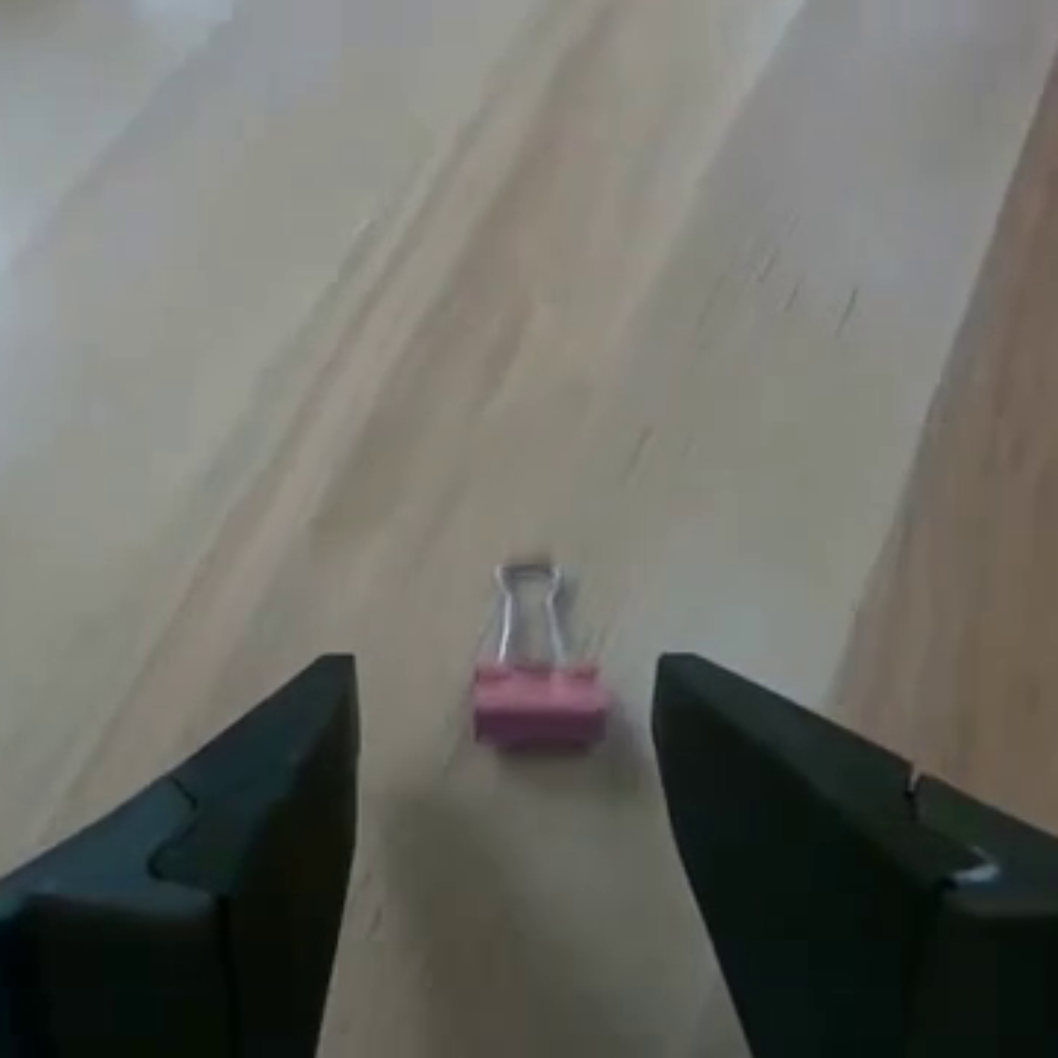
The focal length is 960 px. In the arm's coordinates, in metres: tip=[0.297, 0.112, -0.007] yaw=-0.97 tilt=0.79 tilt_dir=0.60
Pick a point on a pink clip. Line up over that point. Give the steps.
Pink clip: pixel (536, 695)
Where the gripper would land: (521, 720)
Error right in the picture ≈ 0.002 m
Error up in the picture ≈ 0.003 m
Picture right, in the arm's axes = (cos(yaw), sin(yaw)) = (cos(-0.97), sin(-0.97)) = (0.565, -0.825)
Picture up, in the arm's axes = (-sin(yaw), cos(yaw)) = (0.825, 0.565)
Move = error right × picture right + error up × picture up = 0.002 × (0.565, -0.825) + 0.003 × (0.825, 0.565) = (0.004, 0.000) m
New position = tip + move = (0.297, 0.112) + (0.004, 0.000) = (0.301, 0.112) m
Distance to move = √(0.004² + 0.000²) = 0.004 m
Lined up before moving (within 0.02 m)? 0.004 < 0.02, so yes
